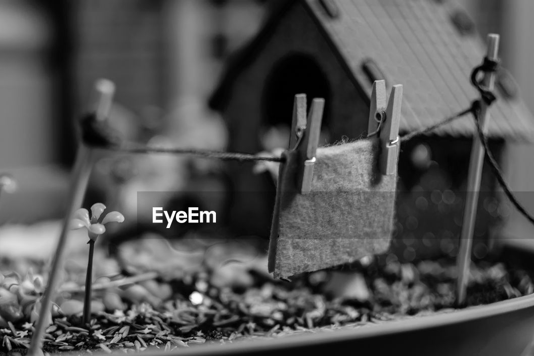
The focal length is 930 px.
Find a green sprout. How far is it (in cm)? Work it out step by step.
Position in the image: (93, 235)
Edge pixels: (84, 322), (97, 203)
Apparent size = √((97 - 84)² + (322 - 203)²) = 120 px
Actual size ≈ 3.0 cm
Depth = focal length · actual size / apparent size = 930 · 3.0 / 120 = 23.2 cm
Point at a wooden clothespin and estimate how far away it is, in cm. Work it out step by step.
Position in the image: (306, 138)
Edge pixels: (303, 192), (305, 95)
Apparent size = √((305 - 303)² + (192 - 95)²) = 97 px
Actual size ≈ 2.2 cm
Depth = focal length · actual size / apparent size = 930 · 2.2 / 97 = 21.1 cm
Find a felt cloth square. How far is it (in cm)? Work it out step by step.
Position in the image: (331, 210)
Edge pixels: (271, 271), (379, 143)
Apparent size = √((379 - 271)² + (271 - 143)²) = 167 px
Actual size ≈ 4.1 cm
Depth = focal length · actual size / apparent size = 930 · 4.1 / 167 = 22.8 cm
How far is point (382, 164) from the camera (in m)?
0.233
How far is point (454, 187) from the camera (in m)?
0.322
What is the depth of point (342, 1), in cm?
30.8
